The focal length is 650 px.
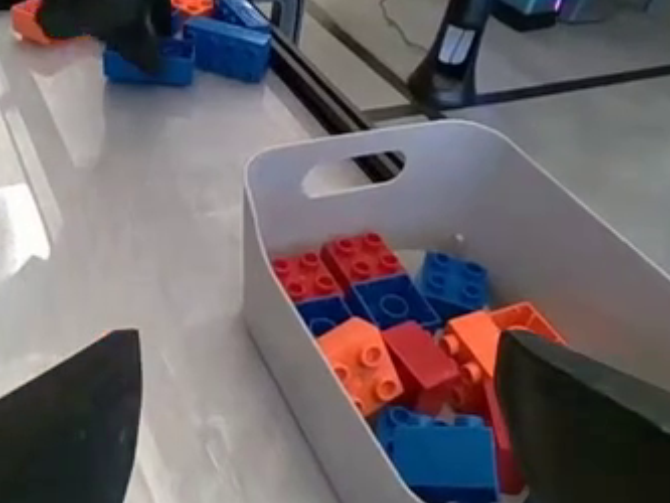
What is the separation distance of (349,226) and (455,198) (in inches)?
2.31

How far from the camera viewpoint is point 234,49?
473mm

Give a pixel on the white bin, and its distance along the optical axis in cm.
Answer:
[574,278], 30.4 cm

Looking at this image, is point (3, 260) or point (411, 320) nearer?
point (411, 320)

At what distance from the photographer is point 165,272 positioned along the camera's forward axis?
0.33m

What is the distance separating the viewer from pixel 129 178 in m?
0.38

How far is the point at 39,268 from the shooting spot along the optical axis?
313mm

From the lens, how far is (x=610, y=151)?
7.430 feet

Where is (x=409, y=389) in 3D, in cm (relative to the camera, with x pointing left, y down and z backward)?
(-2.9, 5.6, -27.1)

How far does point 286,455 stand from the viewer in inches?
10.53

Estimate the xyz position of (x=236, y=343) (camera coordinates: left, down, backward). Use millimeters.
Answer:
(47, 43, -306)

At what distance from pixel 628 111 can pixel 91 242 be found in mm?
2535

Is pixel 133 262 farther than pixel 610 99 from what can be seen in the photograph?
No

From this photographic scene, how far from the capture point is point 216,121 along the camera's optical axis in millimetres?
442

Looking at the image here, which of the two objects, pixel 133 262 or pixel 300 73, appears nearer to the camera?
pixel 133 262

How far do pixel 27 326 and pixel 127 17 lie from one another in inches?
7.07

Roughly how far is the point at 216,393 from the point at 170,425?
2.6 centimetres

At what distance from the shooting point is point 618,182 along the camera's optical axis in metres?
2.13
